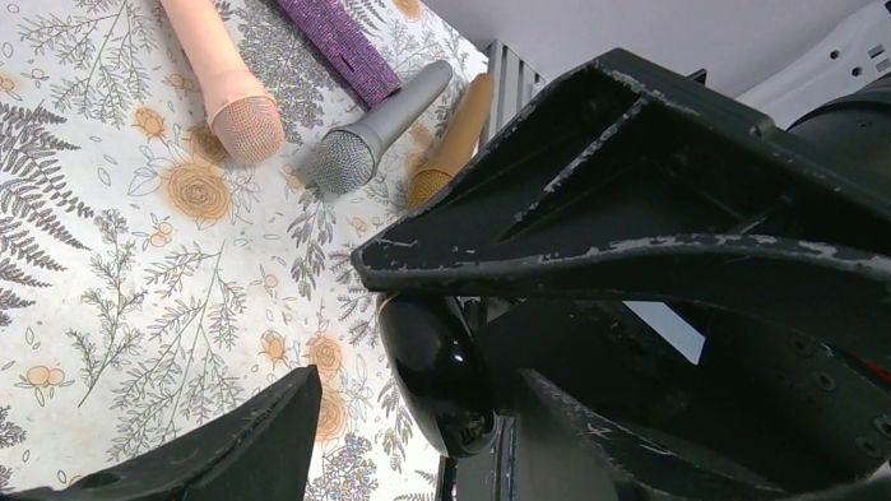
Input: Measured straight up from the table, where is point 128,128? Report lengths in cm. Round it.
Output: 0 centimeters
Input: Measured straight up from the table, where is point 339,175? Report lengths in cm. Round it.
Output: 3 centimeters
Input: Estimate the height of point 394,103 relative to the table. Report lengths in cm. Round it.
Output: 3 centimeters
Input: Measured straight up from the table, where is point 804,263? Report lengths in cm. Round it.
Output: 31 centimeters
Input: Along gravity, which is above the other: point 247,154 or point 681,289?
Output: Point 681,289
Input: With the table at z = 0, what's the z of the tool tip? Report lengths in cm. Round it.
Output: 22 centimeters
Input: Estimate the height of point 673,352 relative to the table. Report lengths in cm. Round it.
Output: 26 centimeters
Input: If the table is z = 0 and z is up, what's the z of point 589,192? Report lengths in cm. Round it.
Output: 28 centimeters
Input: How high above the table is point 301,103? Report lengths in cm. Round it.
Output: 0 centimeters
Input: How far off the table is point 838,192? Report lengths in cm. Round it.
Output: 32 centimeters
